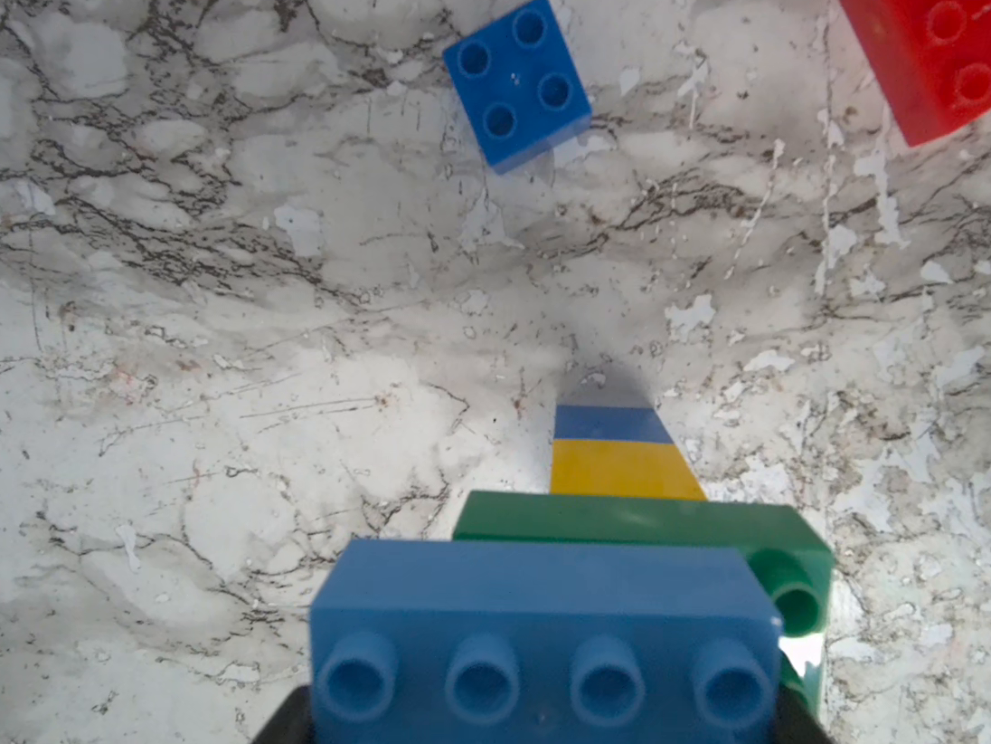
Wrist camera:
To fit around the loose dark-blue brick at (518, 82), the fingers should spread 3 cm.
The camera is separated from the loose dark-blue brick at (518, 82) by 16 cm.
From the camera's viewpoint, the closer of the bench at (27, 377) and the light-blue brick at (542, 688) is the light-blue brick.
